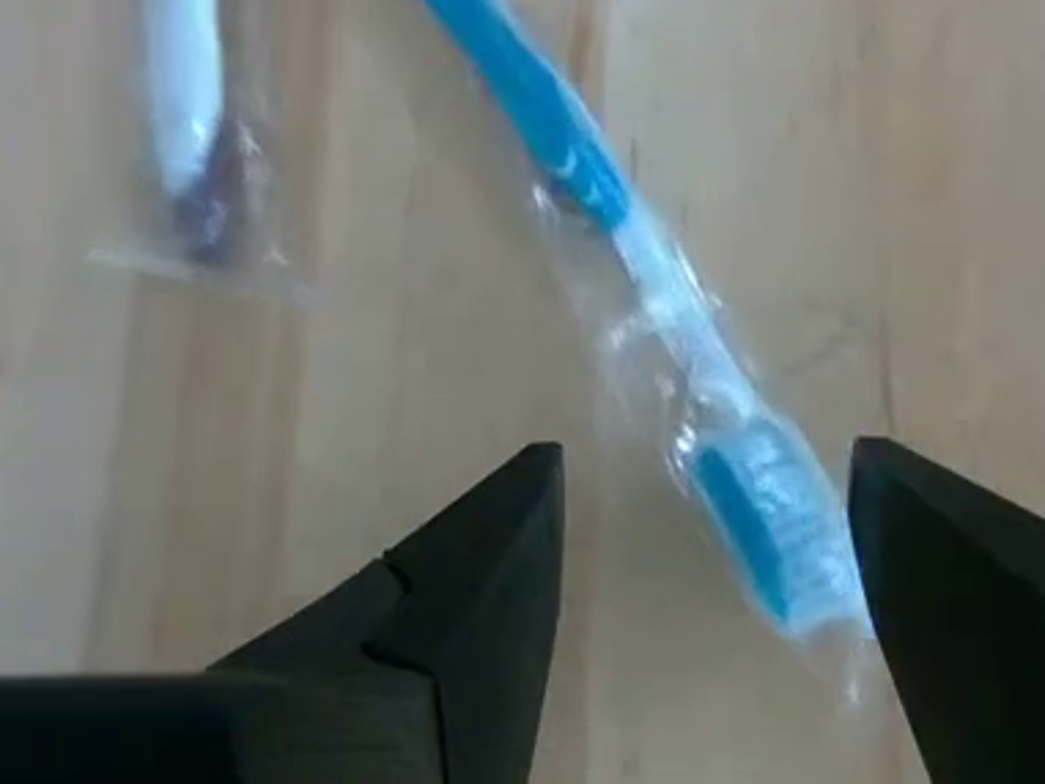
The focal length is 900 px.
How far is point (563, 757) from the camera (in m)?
0.123
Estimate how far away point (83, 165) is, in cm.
13.7
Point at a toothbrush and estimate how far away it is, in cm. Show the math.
Position in the image: (185, 37)
Endpoints: (146, 59), (223, 54)
Span in the image = sqrt((223 - 146)^2 + (59 - 54)^2) = 77 px
Actual span ≈ 1.2 cm
Depth = focal length * actual span / span in the image = 900 * 1.2 / 77 = 14.0 cm
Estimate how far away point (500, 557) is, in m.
0.075
